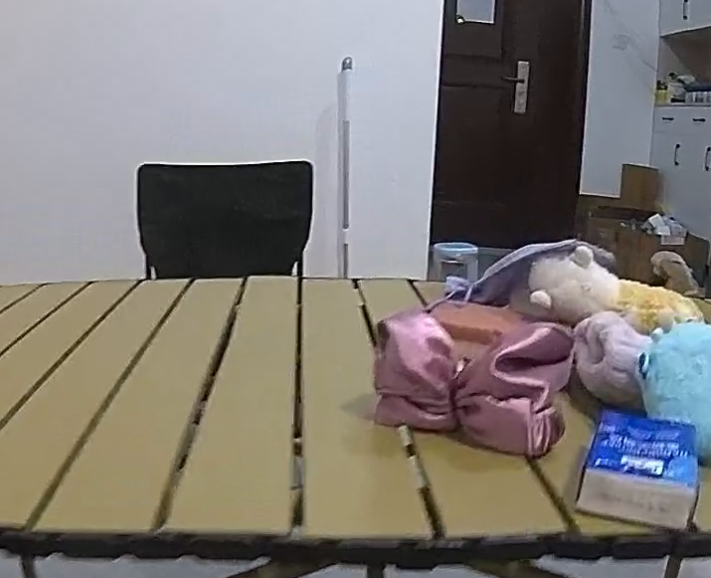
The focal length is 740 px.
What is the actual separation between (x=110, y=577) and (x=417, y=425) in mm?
838

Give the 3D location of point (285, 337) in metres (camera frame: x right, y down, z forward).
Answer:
(-0.054, 0.037, 0.582)

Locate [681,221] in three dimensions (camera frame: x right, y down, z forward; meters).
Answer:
(1.759, -0.427, 3.793)

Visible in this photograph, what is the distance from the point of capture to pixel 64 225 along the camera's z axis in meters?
1.925

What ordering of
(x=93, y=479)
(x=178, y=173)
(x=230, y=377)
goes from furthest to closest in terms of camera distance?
(x=178, y=173) > (x=230, y=377) > (x=93, y=479)

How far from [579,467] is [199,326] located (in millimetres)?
353

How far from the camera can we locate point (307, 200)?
1499 mm

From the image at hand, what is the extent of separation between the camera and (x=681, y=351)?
14.77 inches

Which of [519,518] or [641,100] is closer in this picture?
[519,518]

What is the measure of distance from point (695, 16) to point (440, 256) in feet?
8.747

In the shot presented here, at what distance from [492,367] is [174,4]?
1.764 metres

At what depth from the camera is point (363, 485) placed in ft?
1.096

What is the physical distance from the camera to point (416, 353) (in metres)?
0.387

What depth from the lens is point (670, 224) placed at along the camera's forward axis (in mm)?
3729

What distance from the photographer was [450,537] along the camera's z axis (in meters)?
0.290

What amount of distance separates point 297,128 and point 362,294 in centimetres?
126.2

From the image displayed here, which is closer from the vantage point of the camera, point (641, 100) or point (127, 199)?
point (127, 199)

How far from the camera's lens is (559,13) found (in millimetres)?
4058

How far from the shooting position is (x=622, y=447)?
32.1cm

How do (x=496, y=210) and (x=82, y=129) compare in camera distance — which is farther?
(x=496, y=210)

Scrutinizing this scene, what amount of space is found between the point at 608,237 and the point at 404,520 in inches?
152.76

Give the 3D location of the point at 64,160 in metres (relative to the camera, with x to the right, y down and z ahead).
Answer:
(-0.781, -0.372, 1.893)

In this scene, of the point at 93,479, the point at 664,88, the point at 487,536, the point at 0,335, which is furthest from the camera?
the point at 664,88
